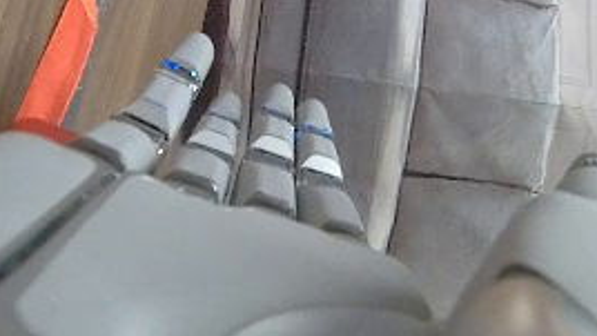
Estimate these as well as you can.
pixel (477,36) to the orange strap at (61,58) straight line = 39.6 centimeters.
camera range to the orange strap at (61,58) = 24.1 centimeters.
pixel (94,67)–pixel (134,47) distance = 5.8 centimeters.
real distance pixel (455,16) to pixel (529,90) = 10.4 centimeters.
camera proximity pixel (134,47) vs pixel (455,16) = Pixel (134,47).
